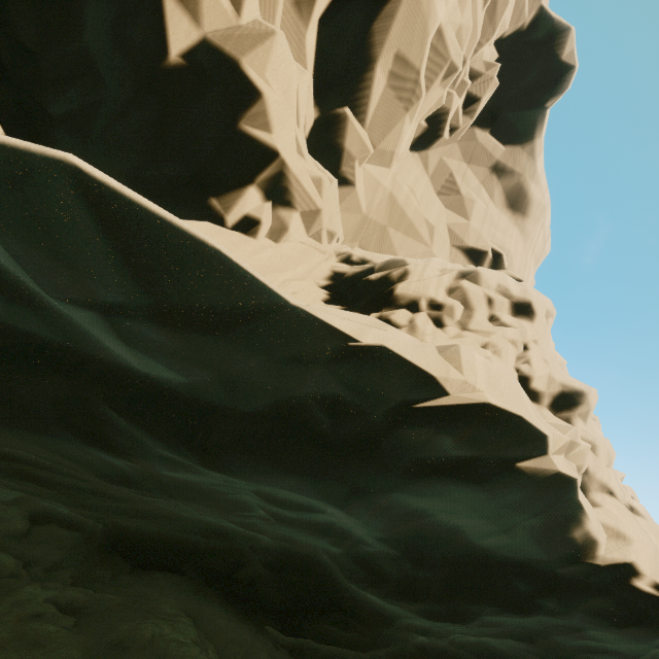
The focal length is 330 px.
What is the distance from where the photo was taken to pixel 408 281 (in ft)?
26.0

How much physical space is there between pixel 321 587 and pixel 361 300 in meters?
7.86

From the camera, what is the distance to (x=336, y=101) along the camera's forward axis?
486 inches

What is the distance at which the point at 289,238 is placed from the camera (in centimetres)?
966

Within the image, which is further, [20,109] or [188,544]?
[188,544]

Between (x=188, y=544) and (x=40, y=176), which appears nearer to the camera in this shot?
(x=40, y=176)

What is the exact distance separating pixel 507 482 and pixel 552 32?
25376 millimetres

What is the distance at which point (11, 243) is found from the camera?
2111 millimetres

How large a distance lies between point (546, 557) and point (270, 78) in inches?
470

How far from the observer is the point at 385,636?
32.1 feet

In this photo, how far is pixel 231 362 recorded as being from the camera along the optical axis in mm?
3207

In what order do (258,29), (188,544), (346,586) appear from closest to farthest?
1. (258,29)
2. (346,586)
3. (188,544)

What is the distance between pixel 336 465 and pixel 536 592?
5918mm

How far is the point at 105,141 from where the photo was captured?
327 inches

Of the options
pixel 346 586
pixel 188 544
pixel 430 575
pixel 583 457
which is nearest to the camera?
pixel 583 457

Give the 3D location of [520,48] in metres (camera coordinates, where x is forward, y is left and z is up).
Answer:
(18.20, -10.55, 15.50)

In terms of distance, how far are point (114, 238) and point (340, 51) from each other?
13300mm

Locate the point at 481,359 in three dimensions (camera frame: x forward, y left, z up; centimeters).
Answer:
(397, -183, -37)

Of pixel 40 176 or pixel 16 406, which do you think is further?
pixel 16 406

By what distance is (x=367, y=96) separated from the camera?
12.5m

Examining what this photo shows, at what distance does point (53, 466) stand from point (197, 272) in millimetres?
5575

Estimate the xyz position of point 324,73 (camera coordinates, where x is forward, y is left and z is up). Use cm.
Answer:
(1172, 16, 910)

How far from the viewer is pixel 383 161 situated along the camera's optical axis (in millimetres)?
15000
